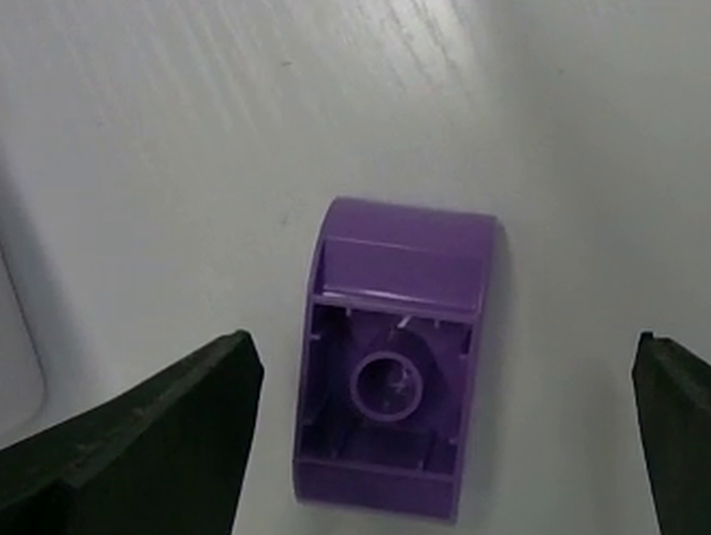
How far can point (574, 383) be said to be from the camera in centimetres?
16.9

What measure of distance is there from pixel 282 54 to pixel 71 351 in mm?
78

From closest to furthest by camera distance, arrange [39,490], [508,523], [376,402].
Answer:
[39,490] < [376,402] < [508,523]

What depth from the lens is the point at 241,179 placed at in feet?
0.58

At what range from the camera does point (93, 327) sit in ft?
0.62

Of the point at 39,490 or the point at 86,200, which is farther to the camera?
the point at 86,200

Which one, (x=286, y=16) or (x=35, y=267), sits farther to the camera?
(x=35, y=267)

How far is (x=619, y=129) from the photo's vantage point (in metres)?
0.16

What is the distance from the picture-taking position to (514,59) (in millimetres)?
160

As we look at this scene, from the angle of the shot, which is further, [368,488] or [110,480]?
[368,488]

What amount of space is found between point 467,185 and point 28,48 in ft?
0.30

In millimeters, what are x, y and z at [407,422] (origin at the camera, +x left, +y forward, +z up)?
(-10, 161, -29)

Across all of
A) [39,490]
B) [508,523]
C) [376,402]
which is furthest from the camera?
[508,523]

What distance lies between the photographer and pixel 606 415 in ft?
0.56

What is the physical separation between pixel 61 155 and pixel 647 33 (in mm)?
121

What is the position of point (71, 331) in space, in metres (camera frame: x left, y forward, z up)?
(0.059, 0.190, -0.014)

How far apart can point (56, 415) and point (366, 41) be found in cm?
10.5

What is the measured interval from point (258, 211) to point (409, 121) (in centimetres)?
3.6

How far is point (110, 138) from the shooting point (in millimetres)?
180

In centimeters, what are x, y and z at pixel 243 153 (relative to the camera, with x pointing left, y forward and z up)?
(2.2, 17.5, 2.3)

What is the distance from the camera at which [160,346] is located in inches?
7.33

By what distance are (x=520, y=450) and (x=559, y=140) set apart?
6.5 cm

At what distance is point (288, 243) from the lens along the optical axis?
0.18 m
